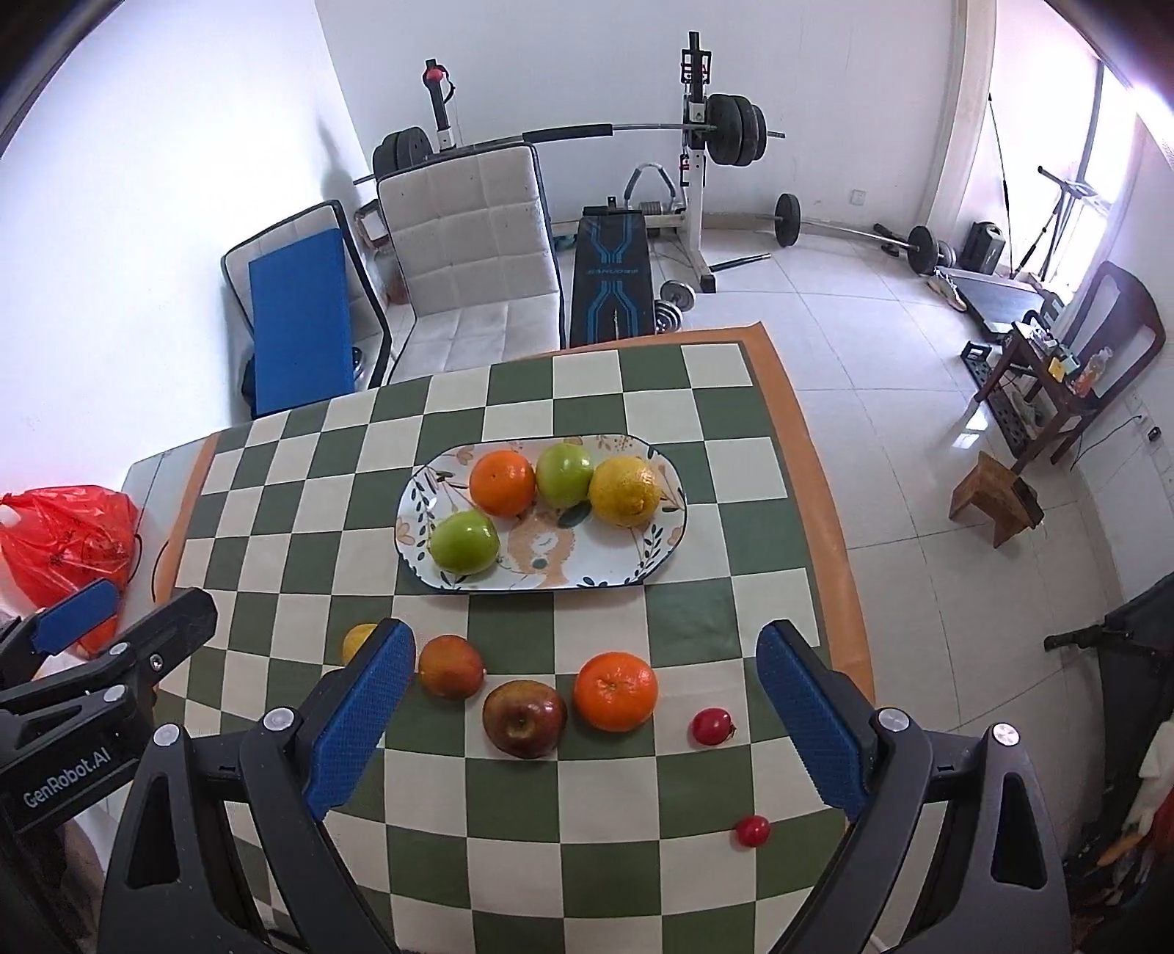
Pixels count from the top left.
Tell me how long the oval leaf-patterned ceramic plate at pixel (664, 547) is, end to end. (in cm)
about 27.2 cm

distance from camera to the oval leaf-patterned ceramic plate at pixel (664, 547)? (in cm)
about 37.3 cm

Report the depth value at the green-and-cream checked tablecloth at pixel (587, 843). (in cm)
about 27.7 cm

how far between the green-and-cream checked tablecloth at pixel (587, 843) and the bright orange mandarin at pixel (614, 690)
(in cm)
about 13.6 cm

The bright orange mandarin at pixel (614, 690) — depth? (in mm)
about 298 mm

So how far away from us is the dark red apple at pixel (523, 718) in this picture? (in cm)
about 28.6 cm

